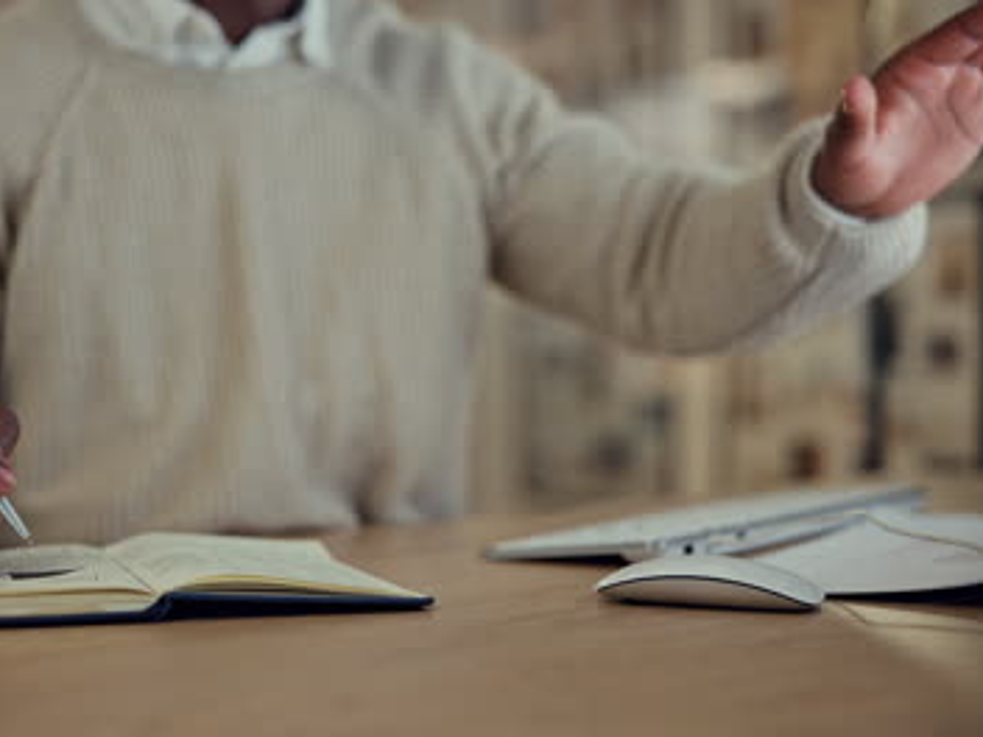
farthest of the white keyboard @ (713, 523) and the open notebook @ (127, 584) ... the white keyboard
